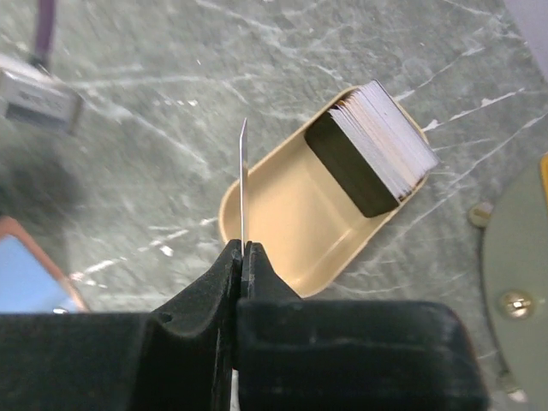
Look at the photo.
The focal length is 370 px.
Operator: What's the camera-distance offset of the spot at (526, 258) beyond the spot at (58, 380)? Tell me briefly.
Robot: My estimate is 26.9 centimetres.
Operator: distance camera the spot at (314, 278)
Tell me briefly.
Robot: Depth: 31.1 centimetres.
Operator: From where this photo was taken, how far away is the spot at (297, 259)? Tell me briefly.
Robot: Roughly 31.5 centimetres from the viewpoint.
